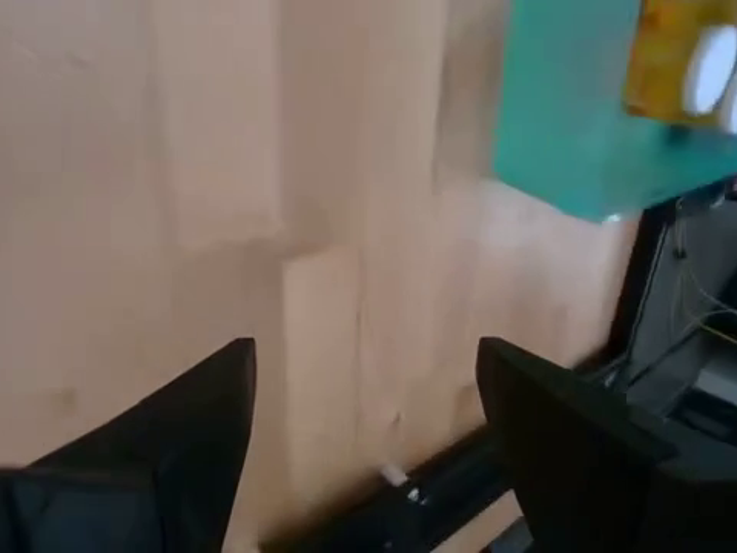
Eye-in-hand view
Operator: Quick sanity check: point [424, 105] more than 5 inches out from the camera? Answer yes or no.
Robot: yes
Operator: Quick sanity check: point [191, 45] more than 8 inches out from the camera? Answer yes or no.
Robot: no
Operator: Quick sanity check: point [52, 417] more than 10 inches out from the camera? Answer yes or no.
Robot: no
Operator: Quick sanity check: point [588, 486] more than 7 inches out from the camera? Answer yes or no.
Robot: no
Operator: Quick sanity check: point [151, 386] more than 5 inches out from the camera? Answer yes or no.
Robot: yes
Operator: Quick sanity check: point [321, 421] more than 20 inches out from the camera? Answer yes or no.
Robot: no
